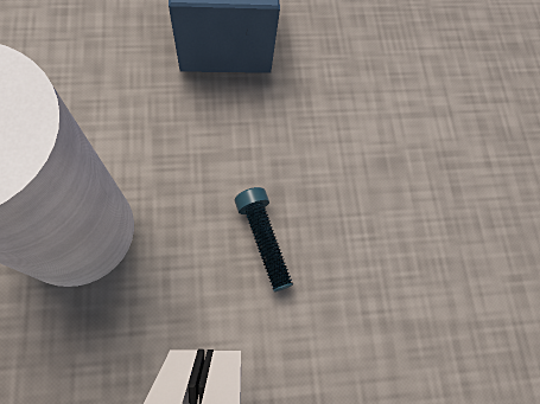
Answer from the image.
Prompt: How much reach is still needed along the approach axis to get level with the bolt?
Response: 2.0 inches

Prompt: Is the bolt left or right of the robot hand?
Response: Right

Prompt: How much space is there between your fingertips and the surface at 453,27?
Response: 7.4 inches

Prompt: I'm the arm. In my wrist camera, how far is the bolt above or below where I'm pointing?
Response: Up 0.6 inches

